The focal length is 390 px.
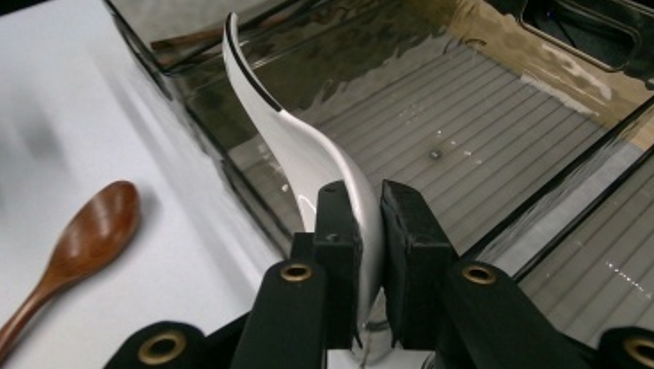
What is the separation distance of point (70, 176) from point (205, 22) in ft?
0.613

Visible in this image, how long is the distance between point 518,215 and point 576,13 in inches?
7.81

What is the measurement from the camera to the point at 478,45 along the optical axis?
0.332 metres

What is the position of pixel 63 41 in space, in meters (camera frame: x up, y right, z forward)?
(0.140, -0.257, 0.373)

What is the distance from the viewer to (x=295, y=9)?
0.374 meters

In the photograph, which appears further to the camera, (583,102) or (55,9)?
(55,9)

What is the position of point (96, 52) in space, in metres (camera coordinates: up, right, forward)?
(0.124, -0.216, 0.360)

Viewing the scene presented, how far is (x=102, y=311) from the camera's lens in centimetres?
21.6

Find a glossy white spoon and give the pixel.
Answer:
(306, 158)

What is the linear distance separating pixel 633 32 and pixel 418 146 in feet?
0.495

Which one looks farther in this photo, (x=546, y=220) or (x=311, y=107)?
(x=311, y=107)

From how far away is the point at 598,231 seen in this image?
22.6cm

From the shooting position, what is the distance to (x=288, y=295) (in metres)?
0.063

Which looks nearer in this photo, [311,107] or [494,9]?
[311,107]

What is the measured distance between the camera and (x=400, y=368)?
19.2 centimetres

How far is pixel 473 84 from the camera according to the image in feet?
1.010

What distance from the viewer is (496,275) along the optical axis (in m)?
0.068

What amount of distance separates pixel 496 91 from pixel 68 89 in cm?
35.7
